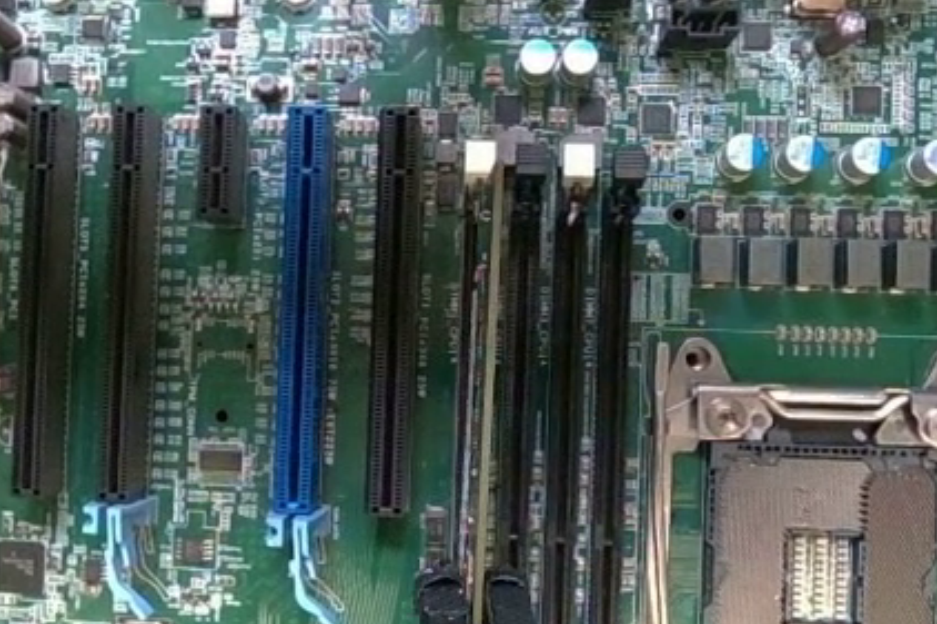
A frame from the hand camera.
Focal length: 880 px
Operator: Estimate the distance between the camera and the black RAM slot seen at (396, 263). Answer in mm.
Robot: Its depth is about 196mm.
